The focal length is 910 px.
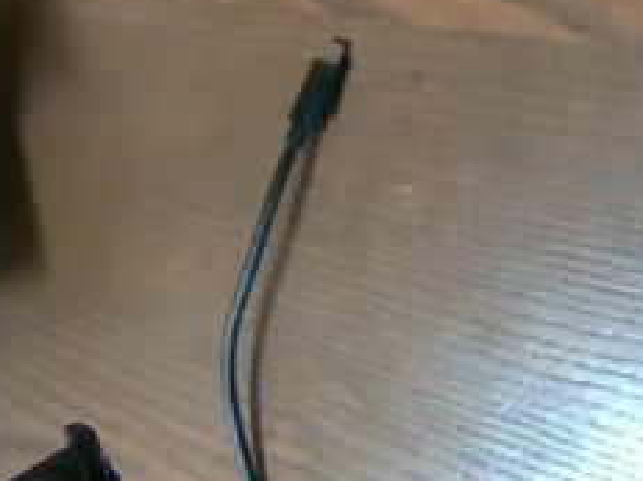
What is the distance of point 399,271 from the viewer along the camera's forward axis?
29.3cm

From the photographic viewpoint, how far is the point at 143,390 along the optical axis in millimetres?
368

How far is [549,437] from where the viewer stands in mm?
266

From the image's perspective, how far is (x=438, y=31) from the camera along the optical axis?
10.92 inches

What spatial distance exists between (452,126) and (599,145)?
0.161ft

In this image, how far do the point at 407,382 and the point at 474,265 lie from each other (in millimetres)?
46

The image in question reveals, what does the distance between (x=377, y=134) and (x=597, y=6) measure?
84 mm

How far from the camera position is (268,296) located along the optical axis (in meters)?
0.328

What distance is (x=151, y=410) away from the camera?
0.366m

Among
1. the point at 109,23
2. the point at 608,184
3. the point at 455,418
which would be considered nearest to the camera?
the point at 608,184

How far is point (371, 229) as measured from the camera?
29.9 centimetres

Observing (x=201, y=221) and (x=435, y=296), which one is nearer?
(x=435, y=296)

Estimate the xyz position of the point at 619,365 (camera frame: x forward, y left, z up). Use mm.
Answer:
(250, -84, -36)

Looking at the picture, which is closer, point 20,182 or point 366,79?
point 366,79

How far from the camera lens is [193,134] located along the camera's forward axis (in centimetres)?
34.3

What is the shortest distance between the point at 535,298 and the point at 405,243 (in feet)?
0.158

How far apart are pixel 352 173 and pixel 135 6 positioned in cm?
11.6

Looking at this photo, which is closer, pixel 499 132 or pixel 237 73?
pixel 499 132

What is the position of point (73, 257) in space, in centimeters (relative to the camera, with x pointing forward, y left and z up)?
(38.6, 9.3, -0.5)

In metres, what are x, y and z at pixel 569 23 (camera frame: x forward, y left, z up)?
(0.250, -0.071, 0.063)

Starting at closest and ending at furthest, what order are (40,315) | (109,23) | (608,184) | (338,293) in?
(608,184)
(338,293)
(109,23)
(40,315)

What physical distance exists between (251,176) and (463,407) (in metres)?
0.110

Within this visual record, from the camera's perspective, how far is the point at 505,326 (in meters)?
0.272
